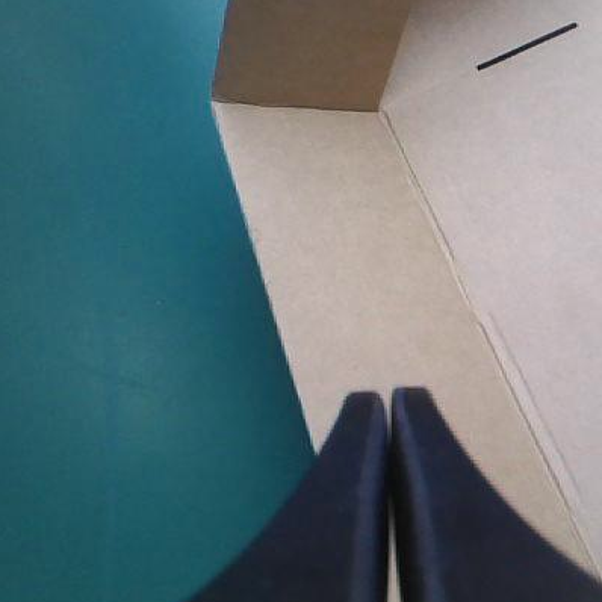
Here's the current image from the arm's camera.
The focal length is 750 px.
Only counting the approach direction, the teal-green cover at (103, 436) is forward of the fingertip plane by 21.2 centimeters.
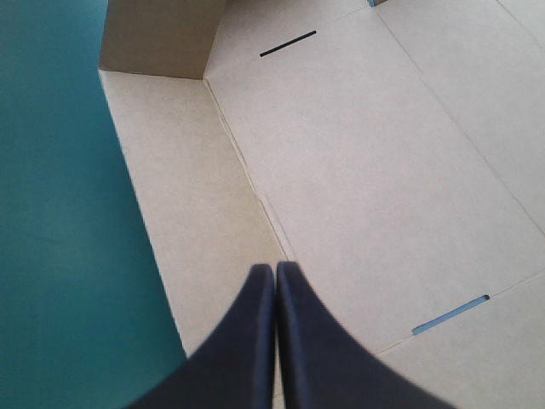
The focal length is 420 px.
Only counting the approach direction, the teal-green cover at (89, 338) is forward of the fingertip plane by 15.9 centimeters.
